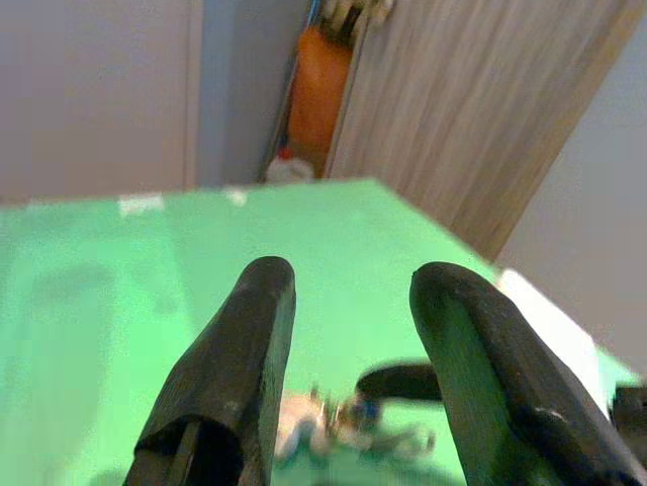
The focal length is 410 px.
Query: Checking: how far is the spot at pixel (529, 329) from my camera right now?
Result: 6.9 cm
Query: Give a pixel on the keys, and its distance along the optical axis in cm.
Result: (344, 424), 24.8 cm
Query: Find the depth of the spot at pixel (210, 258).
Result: 37.6 cm
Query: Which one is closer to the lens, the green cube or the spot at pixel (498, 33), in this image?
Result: No green cube in this image
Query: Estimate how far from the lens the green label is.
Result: Green label not visible
